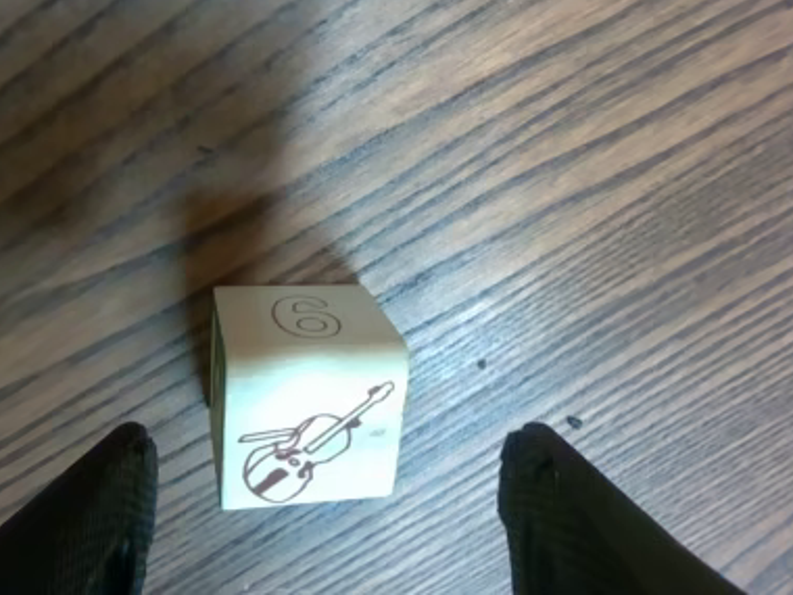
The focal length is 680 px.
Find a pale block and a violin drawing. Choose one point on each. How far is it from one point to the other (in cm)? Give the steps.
Pale block: pixel (307, 343), depth ≈ 11.0 cm
Violin drawing: pixel (303, 447), depth ≈ 11.2 cm
Difference in the image plane ≈ 1.8 cm
Depth difference = 11.2 - 11.0 = 0.2 cm
Total distance = √(difference in the image plane² + depth difference²) = √(1.8² + 0.2²) = 1.8 cm
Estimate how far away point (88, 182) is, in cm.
12.2
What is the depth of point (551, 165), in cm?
14.1
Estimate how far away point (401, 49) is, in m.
0.13
